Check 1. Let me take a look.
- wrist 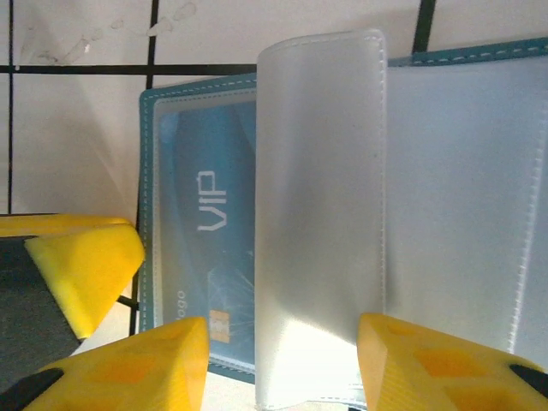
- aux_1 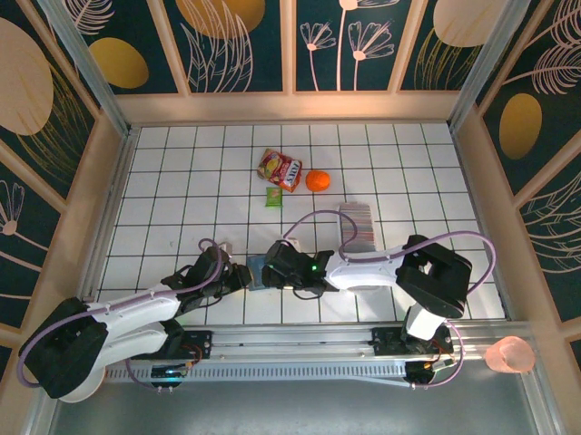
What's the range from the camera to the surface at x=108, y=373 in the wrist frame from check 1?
2.7 inches
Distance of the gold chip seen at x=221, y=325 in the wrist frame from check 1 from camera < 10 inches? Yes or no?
Yes
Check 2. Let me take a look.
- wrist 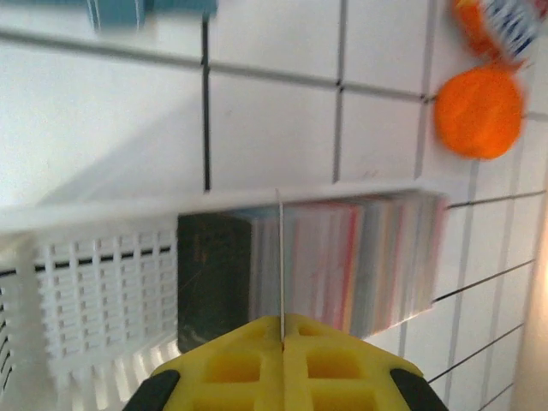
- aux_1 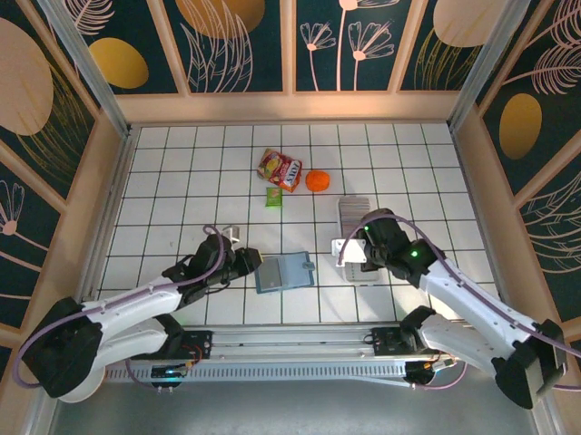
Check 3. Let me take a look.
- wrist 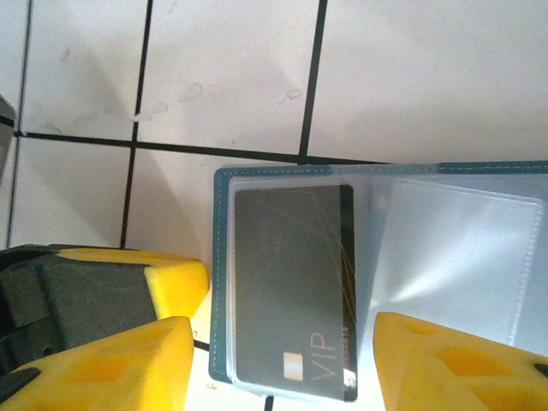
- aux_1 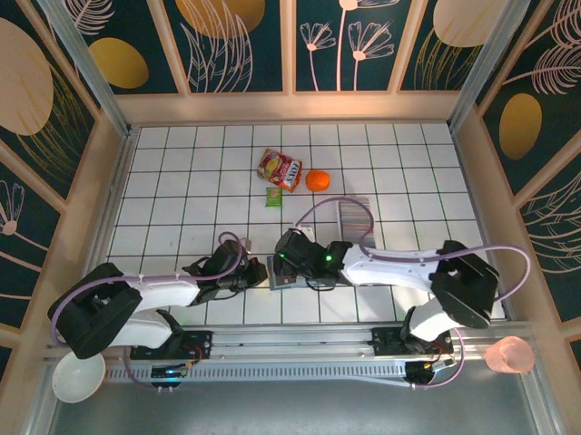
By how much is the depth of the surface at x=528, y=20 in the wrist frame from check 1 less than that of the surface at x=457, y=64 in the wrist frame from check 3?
2.1 inches
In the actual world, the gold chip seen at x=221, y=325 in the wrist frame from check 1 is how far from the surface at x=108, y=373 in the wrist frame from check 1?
2.0 inches
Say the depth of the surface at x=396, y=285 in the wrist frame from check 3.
5.2 inches
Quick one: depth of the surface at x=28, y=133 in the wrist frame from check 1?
6.8 inches
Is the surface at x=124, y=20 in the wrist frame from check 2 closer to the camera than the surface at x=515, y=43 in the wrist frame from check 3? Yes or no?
No
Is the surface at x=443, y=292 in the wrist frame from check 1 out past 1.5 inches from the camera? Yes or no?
Yes
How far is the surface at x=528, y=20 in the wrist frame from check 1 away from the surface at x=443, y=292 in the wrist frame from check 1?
2.7 inches
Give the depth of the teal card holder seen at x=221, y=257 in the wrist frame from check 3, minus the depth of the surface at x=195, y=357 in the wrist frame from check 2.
3.6 inches
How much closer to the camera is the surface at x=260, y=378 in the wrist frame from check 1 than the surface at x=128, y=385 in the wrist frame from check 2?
2.9 inches
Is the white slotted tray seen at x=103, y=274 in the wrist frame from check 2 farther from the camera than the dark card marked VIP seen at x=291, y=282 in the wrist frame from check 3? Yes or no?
Yes
